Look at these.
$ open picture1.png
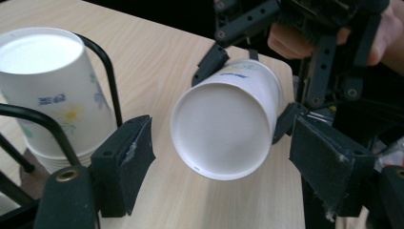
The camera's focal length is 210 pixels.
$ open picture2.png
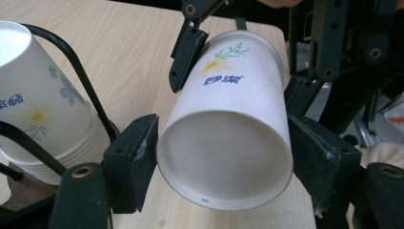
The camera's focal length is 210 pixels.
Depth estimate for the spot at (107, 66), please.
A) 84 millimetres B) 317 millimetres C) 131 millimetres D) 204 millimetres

B

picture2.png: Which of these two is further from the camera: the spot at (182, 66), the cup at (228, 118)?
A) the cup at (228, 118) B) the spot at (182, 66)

B

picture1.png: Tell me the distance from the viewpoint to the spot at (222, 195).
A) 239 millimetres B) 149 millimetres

A

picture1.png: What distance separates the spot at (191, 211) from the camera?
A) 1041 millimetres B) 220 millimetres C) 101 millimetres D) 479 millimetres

B

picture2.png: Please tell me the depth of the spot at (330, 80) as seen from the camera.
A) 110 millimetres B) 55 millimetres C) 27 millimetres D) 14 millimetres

A

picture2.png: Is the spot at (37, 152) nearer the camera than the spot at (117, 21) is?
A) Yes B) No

A

